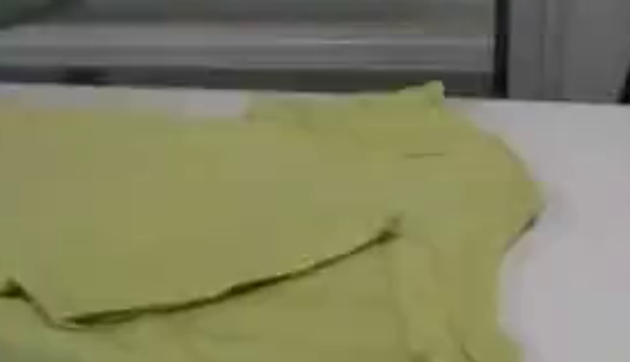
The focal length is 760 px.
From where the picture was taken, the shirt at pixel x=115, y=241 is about 15.5 inches away.
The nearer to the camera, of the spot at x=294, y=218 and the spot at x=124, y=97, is the spot at x=294, y=218.
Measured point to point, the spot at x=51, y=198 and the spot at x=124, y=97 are 9.1 inches apart.
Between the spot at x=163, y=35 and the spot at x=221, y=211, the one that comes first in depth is the spot at x=221, y=211.
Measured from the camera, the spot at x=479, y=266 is 13.0 inches away.
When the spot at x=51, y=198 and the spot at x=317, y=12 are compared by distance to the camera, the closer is the spot at x=51, y=198.
